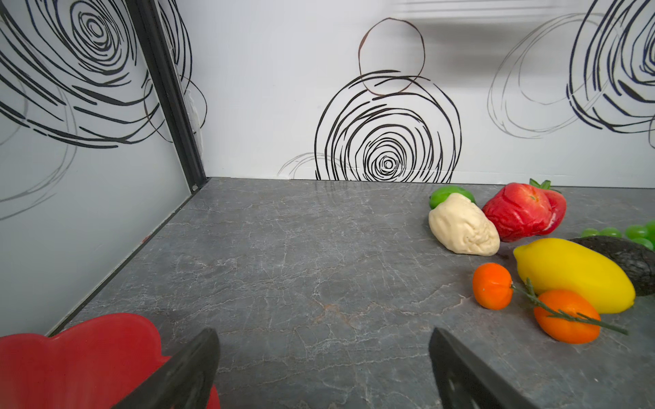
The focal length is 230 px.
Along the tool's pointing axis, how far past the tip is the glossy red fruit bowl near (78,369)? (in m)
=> ~0.047m.
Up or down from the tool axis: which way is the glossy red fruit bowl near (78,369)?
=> Down.
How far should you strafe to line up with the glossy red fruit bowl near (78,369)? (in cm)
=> 19.1cm left.
